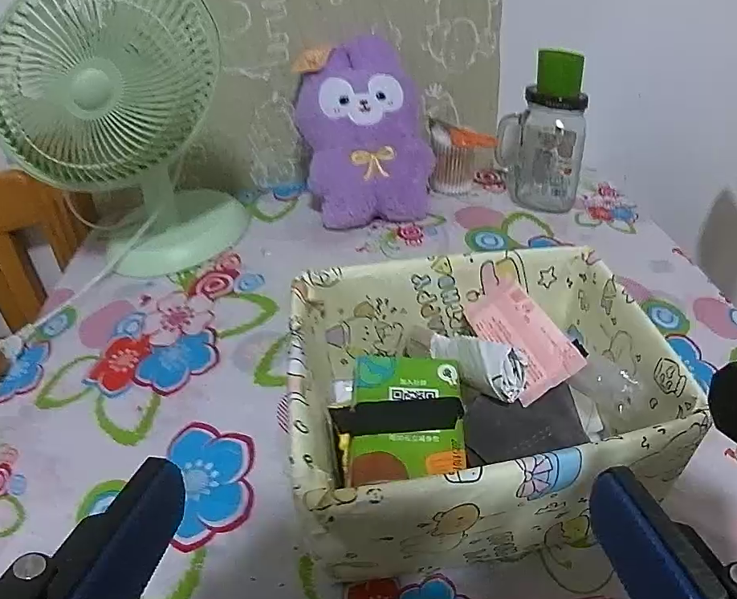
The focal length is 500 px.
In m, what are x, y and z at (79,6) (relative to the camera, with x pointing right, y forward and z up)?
(-0.228, 0.288, 0.232)

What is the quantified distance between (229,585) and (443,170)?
1.623 ft

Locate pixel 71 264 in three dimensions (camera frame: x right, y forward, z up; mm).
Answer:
(-356, 514, 45)

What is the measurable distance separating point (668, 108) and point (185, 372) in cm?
74.5

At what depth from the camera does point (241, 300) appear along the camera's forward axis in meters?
0.442

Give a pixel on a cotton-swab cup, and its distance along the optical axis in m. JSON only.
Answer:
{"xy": [453, 159], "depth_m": 0.564}

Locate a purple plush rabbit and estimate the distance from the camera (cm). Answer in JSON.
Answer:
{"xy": [364, 135], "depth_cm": 49.7}

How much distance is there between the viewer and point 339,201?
0.514 m

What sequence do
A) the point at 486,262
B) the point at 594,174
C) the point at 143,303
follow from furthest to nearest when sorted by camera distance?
the point at 594,174 → the point at 143,303 → the point at 486,262

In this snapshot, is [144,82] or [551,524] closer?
[551,524]

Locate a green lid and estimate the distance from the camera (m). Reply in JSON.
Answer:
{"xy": [562, 74], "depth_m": 0.460}

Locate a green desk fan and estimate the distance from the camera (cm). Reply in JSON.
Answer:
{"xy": [106, 99], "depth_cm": 33.1}

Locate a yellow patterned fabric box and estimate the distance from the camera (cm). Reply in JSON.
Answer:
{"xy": [507, 508], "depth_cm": 18.3}

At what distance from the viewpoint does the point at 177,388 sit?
35.7 cm

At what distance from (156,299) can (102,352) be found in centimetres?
8.1

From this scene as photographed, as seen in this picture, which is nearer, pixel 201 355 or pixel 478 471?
pixel 478 471

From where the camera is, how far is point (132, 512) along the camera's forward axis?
0.084 metres

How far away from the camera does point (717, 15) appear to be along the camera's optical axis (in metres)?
0.524

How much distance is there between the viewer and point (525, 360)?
0.754 feet

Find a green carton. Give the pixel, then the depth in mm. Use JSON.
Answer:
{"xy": [403, 420], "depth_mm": 223}

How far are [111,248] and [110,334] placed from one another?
144mm

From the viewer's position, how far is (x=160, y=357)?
1.262ft

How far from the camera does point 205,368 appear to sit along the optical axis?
37.2 cm
